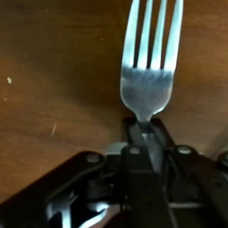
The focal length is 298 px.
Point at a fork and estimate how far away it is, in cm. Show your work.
Location: (147, 87)
Edges: (122, 54), (176, 61)
Span in pixels = √((176 - 122)² + (61 - 54)²) = 54 px
Actual span ≈ 2.9 cm
Distance from the camera = focal length · actual span / span in pixels = 298 · 2.9 / 54 = 16.0 cm
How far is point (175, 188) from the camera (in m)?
0.120
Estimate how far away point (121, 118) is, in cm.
18.1
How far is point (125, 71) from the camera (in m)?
0.164
